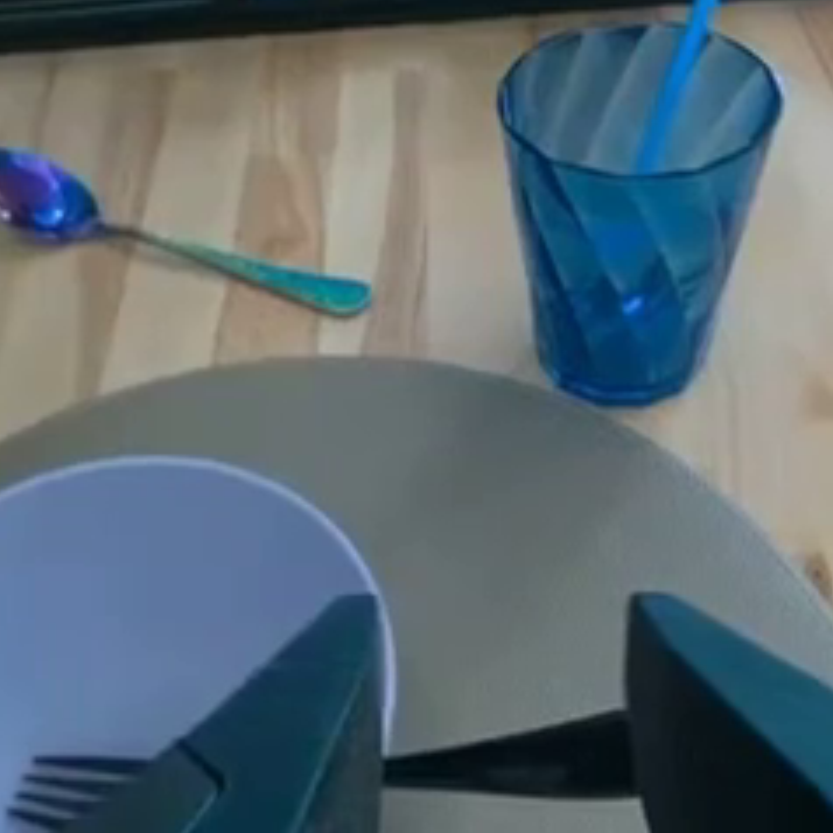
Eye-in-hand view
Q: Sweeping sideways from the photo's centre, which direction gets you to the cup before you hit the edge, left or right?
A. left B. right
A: B
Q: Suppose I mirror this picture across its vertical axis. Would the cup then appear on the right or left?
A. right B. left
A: B
